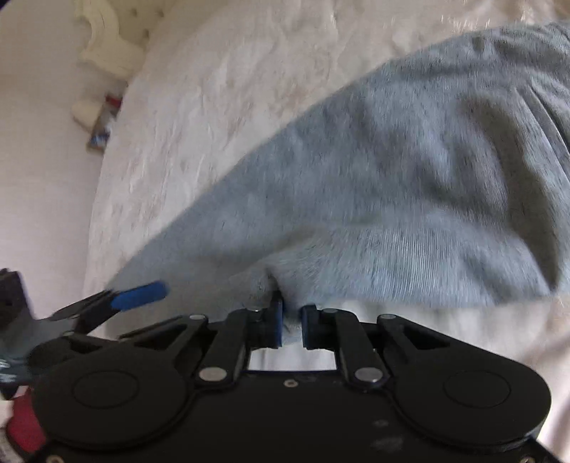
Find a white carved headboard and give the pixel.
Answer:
[107, 46]

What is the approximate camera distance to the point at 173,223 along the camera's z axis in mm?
337

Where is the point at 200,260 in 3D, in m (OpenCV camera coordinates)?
(-0.101, 0.024, 0.281)

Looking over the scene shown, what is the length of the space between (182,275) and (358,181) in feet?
0.761

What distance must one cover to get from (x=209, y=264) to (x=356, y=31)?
0.292m

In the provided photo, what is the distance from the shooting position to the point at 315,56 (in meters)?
0.228

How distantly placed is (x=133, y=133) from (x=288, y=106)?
2.023ft

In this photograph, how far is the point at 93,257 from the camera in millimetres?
715

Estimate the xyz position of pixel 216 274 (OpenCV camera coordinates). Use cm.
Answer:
(-7.6, 3.7, 25.8)

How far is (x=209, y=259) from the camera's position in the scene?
0.886ft

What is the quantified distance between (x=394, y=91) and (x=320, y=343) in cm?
17.6

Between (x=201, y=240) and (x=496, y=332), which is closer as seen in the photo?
(x=496, y=332)

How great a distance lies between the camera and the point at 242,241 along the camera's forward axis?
242mm

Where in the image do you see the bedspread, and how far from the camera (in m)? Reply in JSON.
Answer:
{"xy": [232, 89], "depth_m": 0.313}

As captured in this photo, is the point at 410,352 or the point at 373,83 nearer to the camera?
the point at 410,352

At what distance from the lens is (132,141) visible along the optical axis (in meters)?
0.603

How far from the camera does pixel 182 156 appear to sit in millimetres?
363

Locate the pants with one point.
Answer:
(392, 196)

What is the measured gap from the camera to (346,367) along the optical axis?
0.062m

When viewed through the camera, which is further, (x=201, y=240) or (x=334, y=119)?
(x=201, y=240)
